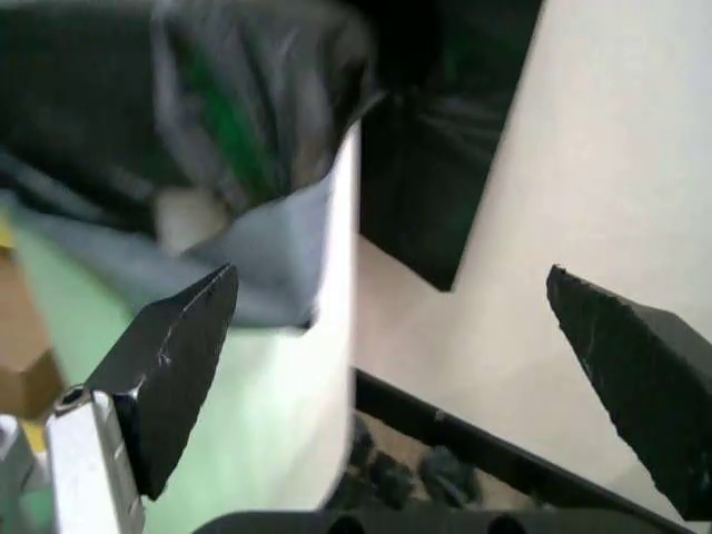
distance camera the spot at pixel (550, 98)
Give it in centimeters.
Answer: 38.0 centimeters.
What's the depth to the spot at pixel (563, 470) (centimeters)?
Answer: 49.7 centimeters.
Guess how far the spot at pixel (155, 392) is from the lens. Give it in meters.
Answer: 0.074 meters.
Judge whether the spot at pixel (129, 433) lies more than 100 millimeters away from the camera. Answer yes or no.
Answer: No.
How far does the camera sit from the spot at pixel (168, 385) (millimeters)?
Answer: 79 millimeters.
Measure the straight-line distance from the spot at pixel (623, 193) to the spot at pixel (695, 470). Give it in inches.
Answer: 15.6 inches.
